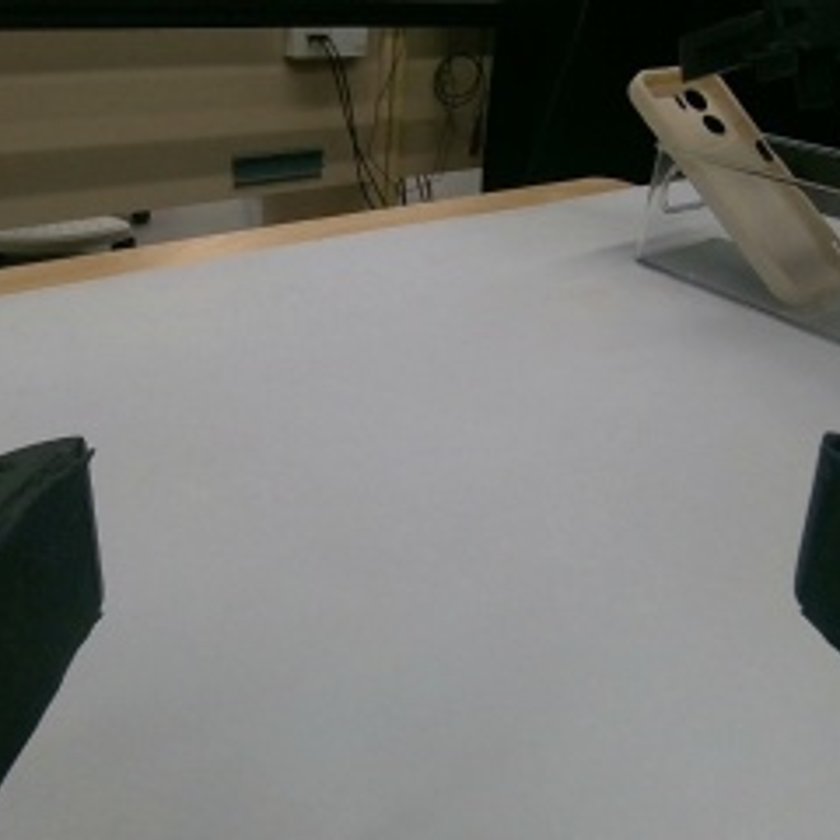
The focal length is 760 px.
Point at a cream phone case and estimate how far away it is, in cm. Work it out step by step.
Location: (694, 117)
Endpoints: (660, 71), (827, 295)
Size in pixels = sqrt((827 - 660)**2 + (295 - 71)**2) = 279 px
Real size ~ 16.7 cm
Depth = focal length * real size / size in pixels = 760 * 16.7 / 279 = 45.5 cm
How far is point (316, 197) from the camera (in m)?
1.709
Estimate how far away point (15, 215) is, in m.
1.361
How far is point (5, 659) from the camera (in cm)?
7.2
